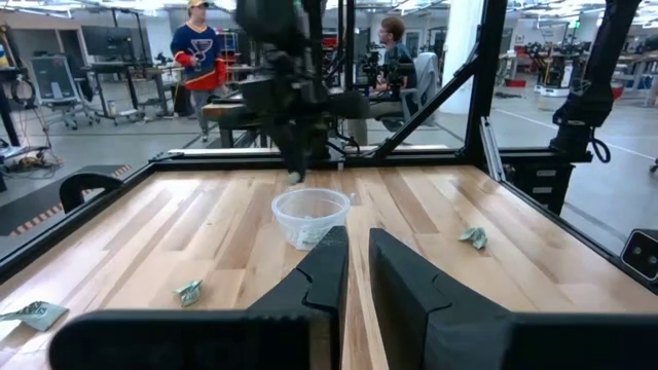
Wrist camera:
**Horizontal and vertical move so the jaws point at the small pale scrap at <39, 313>? (in millimetres) Number only. Positive means right and down.**
[-299, 172]

**How far from the camera would you say the small pale scrap at <39, 313> is? (in millimetres) Number only.**
325

